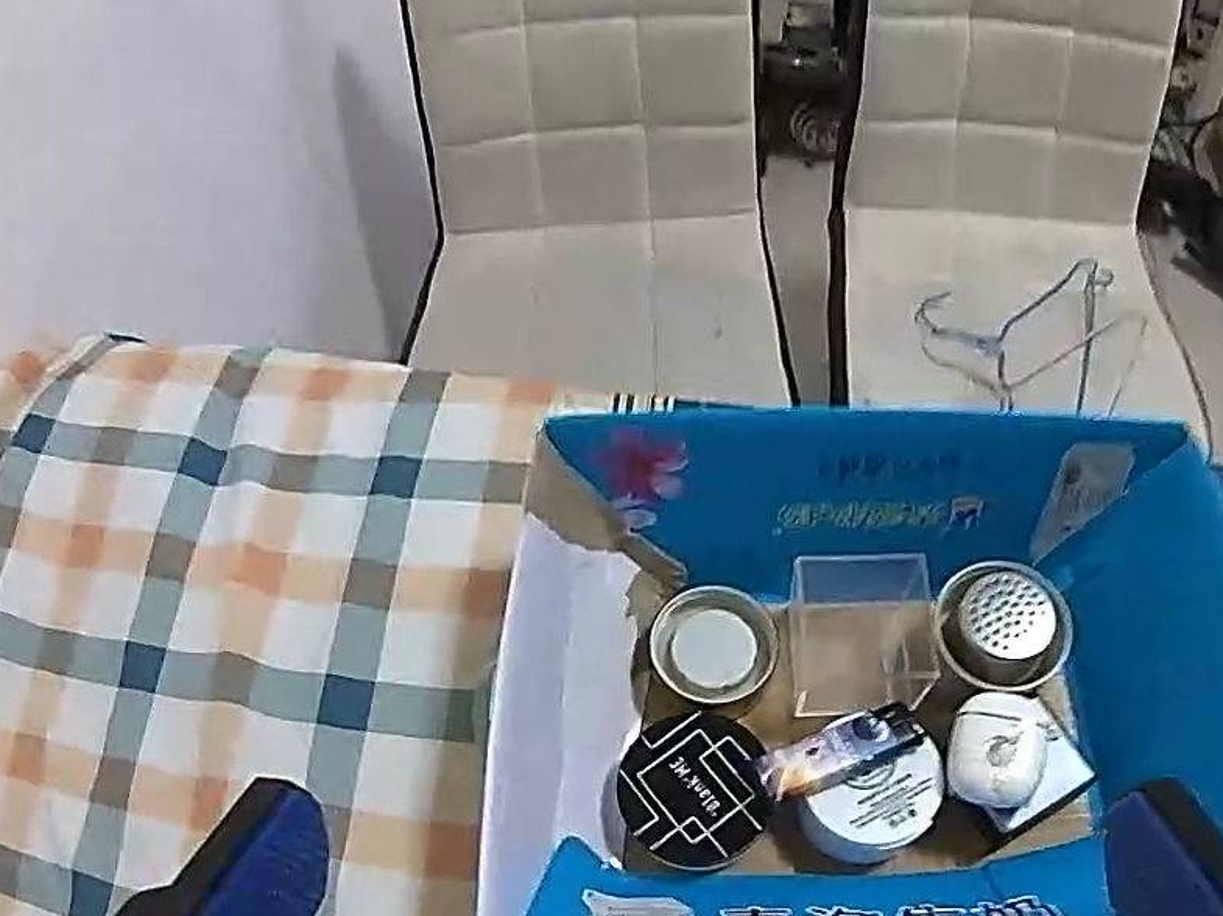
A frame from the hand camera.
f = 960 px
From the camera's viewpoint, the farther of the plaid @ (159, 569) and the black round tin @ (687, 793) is the plaid.
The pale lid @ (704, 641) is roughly 6.5 cm across.
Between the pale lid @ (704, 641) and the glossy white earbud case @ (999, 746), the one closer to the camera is the glossy white earbud case.
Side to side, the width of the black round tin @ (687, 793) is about 6.8 cm.
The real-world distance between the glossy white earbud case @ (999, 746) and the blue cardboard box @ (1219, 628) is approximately 11.8 cm.
